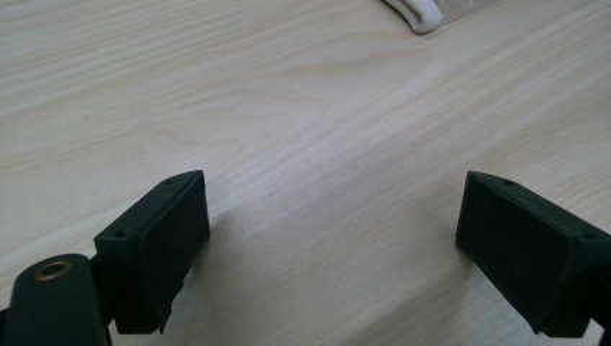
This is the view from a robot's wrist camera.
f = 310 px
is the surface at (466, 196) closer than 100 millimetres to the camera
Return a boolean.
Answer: True
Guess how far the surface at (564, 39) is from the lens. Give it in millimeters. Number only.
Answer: 147
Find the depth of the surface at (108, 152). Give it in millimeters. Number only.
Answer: 120
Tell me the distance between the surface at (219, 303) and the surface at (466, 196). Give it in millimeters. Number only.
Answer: 78
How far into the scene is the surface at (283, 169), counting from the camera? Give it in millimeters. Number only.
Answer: 116
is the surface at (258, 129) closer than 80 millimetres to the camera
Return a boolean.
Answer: False
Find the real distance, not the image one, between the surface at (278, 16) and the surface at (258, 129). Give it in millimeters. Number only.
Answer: 68
